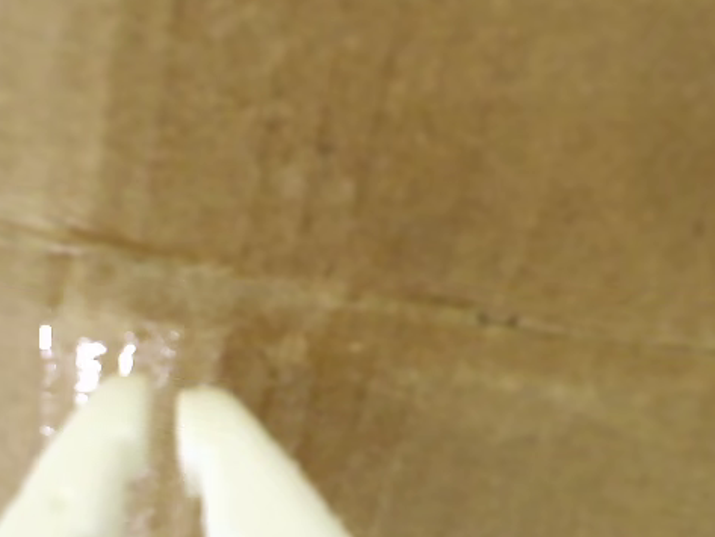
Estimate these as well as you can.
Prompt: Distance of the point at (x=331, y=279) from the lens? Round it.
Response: roughly 10 cm

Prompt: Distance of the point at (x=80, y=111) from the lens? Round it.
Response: roughly 9 cm

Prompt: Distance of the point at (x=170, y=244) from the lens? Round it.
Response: roughly 9 cm

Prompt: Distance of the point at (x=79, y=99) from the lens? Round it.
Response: roughly 9 cm

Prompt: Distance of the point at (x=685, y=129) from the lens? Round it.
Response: roughly 9 cm

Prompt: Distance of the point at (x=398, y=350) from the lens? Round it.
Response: roughly 10 cm

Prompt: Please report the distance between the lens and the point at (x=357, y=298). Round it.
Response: roughly 10 cm

